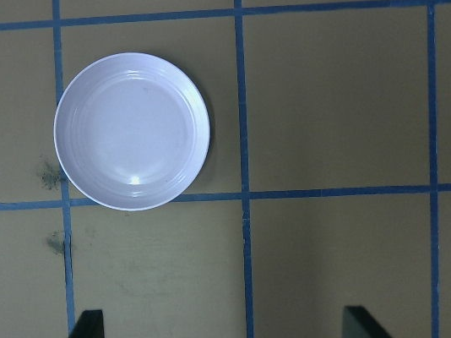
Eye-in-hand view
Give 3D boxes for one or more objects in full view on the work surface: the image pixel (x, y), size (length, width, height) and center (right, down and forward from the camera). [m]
white plate: [132, 132], [0.193, 0.192, 0.021], [-0.120, -0.047, 0.497] m

